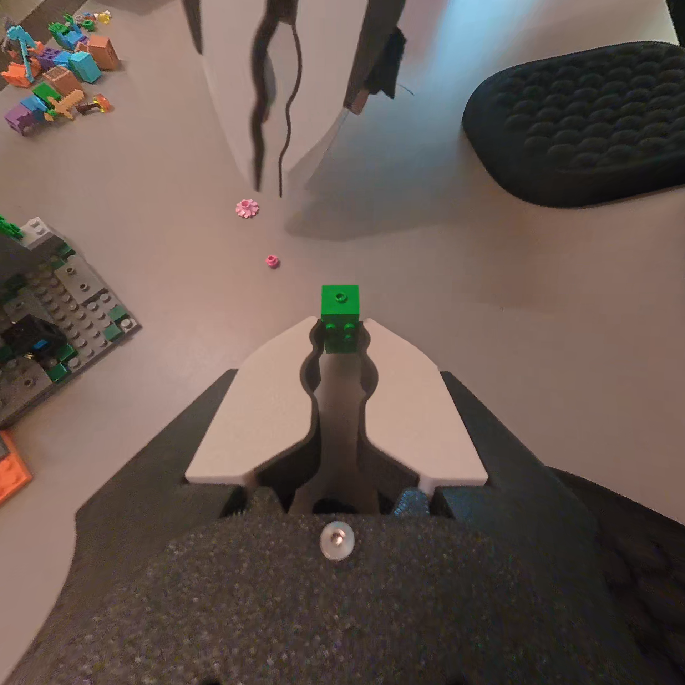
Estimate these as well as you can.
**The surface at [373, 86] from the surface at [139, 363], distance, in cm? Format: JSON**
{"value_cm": 18.8}

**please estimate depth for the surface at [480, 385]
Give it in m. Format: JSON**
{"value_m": 0.151}

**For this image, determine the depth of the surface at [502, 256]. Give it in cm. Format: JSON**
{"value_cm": 17.8}

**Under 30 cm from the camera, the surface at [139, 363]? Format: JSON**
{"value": true}

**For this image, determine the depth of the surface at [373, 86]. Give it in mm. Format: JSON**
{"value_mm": 141}

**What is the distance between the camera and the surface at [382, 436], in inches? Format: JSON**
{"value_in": 2.9}

